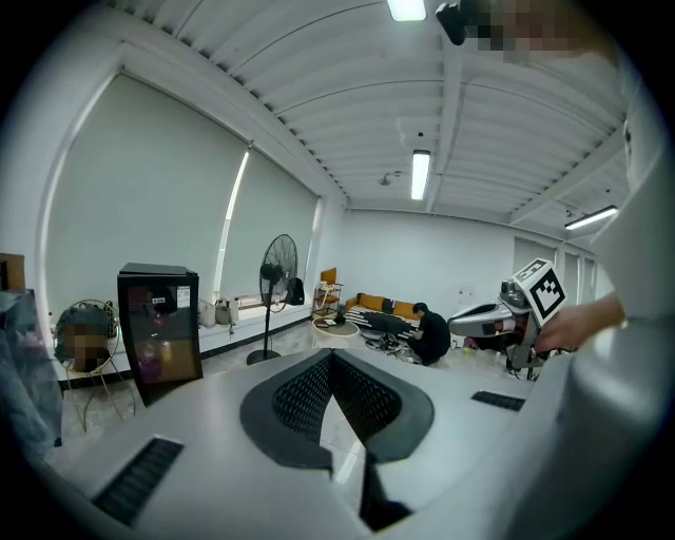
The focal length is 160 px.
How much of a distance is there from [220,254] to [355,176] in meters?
2.54

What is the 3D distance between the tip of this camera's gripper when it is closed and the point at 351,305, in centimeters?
330.2

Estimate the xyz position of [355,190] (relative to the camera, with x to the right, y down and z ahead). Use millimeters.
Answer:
(499, -1739, 3248)

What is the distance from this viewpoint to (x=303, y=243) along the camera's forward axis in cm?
289.0

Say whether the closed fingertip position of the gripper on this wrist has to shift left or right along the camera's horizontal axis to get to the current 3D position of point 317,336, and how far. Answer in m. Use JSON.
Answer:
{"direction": "left", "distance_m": 0.188}

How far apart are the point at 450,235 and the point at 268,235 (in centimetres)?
353.3

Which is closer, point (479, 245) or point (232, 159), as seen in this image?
point (232, 159)

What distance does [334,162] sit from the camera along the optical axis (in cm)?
235.6

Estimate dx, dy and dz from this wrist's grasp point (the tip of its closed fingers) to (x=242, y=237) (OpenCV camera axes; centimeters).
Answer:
(-113.1, -44.7, 168.0)

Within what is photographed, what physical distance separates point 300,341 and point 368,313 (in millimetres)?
1433

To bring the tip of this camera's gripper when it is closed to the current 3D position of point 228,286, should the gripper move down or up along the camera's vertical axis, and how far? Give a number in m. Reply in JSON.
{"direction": "down", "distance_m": 0.149}

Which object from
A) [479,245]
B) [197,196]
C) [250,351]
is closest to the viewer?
[197,196]

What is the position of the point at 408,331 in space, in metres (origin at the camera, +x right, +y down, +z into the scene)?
(1.360, 1.120, 2.601)

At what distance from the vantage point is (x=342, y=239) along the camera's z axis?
3.88 m

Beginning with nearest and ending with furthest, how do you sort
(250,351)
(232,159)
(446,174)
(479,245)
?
(232,159) < (250,351) < (446,174) < (479,245)

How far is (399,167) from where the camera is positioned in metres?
2.12

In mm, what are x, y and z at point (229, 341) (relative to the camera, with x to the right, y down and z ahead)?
(-1210, 837, 1574)

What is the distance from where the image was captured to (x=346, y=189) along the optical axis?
3259 mm

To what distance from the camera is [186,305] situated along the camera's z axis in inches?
23.62

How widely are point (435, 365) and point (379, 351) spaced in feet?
2.81

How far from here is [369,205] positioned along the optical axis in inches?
140.52

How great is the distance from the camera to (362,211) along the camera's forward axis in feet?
12.31

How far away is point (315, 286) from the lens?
3.16m

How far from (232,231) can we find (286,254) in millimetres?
782

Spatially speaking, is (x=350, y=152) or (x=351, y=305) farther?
(x=351, y=305)

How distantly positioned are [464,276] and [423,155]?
8.689 feet

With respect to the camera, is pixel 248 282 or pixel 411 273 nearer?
pixel 248 282
